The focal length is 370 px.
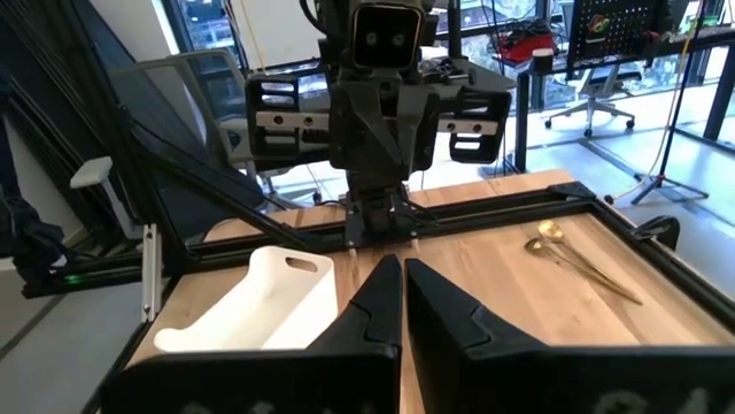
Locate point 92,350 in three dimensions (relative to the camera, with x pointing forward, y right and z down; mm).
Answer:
(1675, -1286, 652)

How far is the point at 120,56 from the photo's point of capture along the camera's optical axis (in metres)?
2.66

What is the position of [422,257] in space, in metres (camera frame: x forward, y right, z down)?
(0.605, 0.076, 0.082)

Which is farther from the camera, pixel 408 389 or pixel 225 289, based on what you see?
pixel 225 289

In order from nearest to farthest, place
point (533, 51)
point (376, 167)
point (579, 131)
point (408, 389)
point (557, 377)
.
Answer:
point (557, 377) → point (376, 167) → point (408, 389) → point (533, 51) → point (579, 131)

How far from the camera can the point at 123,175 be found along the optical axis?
0.56 meters

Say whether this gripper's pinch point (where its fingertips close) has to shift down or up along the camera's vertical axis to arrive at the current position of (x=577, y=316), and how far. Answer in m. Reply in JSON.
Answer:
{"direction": "down", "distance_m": 0.117}

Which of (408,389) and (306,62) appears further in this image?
(306,62)

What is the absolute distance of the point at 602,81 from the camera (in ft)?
9.68

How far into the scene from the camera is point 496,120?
0.897 ft

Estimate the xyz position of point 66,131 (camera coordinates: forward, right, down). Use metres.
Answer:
(2.327, -1.954, -0.473)

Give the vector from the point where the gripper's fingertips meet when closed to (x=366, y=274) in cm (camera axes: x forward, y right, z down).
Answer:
(47.7, -2.3, 8.8)

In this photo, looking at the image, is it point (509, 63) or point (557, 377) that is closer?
point (557, 377)

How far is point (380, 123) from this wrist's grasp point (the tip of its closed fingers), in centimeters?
13.4

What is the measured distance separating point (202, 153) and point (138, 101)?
0.40 metres

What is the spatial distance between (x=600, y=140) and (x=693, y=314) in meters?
2.98

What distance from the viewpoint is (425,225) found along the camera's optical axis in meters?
0.66

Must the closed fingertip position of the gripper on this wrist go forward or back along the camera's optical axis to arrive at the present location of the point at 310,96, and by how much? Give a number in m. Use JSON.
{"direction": "forward", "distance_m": 0.156}

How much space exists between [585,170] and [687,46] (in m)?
0.88

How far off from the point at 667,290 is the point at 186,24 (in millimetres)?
3655

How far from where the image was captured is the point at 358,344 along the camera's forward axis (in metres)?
0.06

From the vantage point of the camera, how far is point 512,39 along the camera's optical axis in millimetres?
2404

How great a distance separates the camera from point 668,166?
2.46m

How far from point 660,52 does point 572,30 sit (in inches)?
20.60

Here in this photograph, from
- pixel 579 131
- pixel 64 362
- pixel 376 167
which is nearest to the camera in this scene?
pixel 376 167

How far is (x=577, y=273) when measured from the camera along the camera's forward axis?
0.52 meters

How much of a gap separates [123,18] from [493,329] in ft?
11.84
